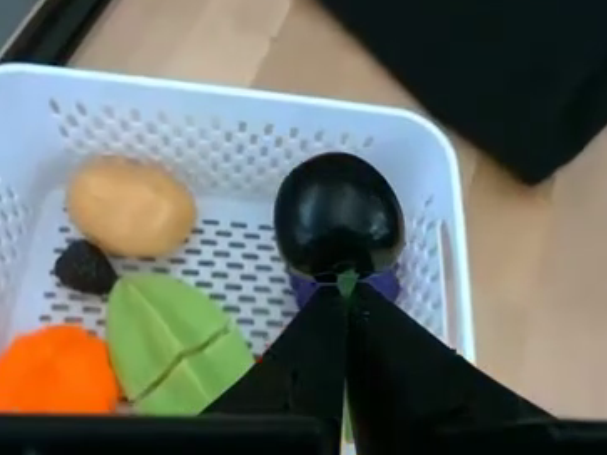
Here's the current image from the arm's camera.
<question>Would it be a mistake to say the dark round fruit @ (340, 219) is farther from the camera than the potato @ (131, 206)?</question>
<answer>yes</answer>
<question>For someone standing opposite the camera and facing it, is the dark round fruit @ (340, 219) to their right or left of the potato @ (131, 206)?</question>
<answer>left</answer>
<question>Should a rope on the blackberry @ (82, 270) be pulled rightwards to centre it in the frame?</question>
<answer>yes</answer>
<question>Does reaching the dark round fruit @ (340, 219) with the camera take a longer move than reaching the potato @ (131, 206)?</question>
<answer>no</answer>
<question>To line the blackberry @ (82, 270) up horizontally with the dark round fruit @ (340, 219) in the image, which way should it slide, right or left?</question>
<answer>right</answer>
